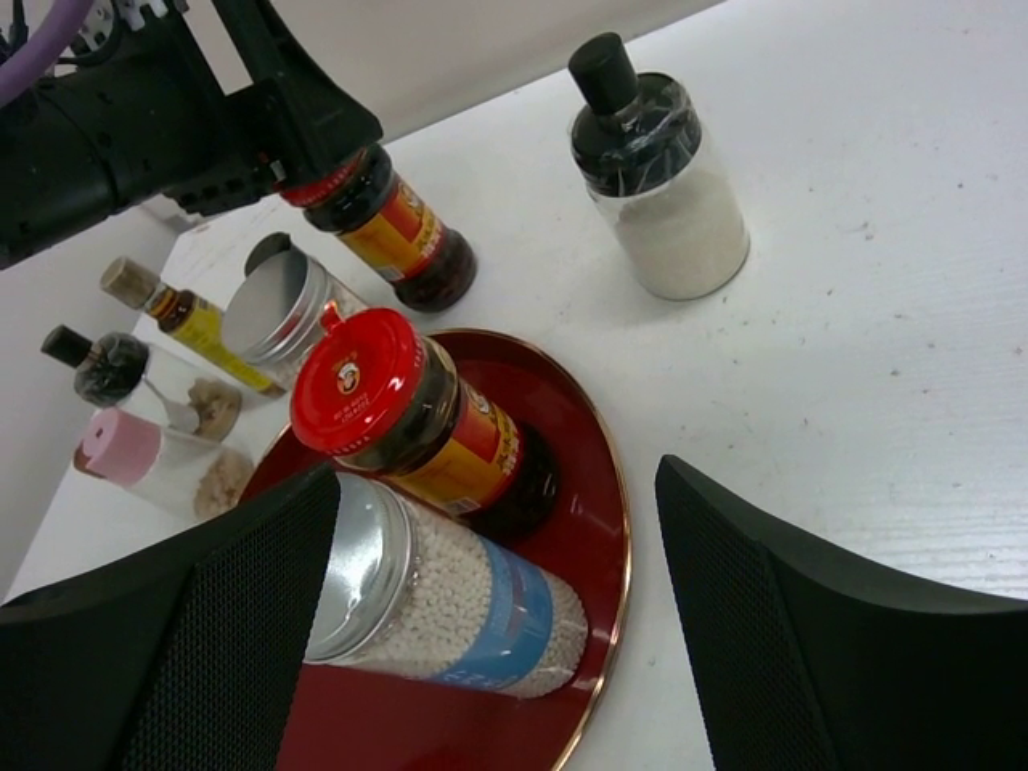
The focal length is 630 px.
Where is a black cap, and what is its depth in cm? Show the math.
Pixel: (601, 68)
Edge pixels: (589, 42), (622, 108)
Apparent size = sqrt((622 - 589)^2 + (108 - 42)^2) = 74 px
Physical size ≈ 3.0 cm
Distance = focal length * physical size / apparent size = 630 * 3.0 / 74 = 25.5 cm
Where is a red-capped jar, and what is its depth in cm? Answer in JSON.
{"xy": [383, 402], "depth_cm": 24.0}
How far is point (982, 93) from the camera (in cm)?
32.4
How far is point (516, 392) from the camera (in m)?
0.39
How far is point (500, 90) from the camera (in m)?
0.59
